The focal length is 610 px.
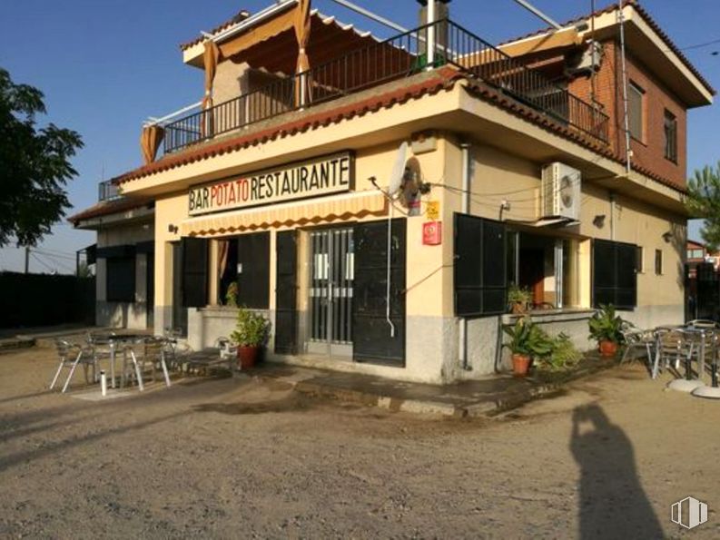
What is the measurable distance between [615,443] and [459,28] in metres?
6.07

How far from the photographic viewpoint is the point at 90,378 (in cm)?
1038

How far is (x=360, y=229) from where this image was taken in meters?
9.91

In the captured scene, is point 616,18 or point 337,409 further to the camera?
point 616,18

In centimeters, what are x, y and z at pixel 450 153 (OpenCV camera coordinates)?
(134, -171, 899)

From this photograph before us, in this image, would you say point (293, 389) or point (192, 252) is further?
point (192, 252)

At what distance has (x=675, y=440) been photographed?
6109 millimetres

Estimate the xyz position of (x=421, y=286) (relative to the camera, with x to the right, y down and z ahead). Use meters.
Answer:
(0.92, 0.24, 9.12)

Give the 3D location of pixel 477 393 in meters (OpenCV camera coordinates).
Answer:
(1.57, 1.66, 8.20)

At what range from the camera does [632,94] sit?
572 inches

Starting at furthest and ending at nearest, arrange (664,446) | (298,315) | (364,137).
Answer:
(298,315) > (364,137) > (664,446)

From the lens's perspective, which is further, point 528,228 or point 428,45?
point 528,228

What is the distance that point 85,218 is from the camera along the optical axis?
2092 cm

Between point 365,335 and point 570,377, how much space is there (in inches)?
131

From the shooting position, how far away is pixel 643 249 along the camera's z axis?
15703mm

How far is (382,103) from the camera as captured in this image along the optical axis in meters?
8.67

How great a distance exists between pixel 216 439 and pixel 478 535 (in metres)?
3.34

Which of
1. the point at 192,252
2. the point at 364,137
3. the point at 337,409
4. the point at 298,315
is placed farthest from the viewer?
the point at 192,252

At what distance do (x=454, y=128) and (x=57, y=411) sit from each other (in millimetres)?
6588

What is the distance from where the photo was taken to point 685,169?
59.3ft

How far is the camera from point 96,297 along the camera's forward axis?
21250mm

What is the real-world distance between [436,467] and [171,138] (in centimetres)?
1138

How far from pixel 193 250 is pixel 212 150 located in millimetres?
2471
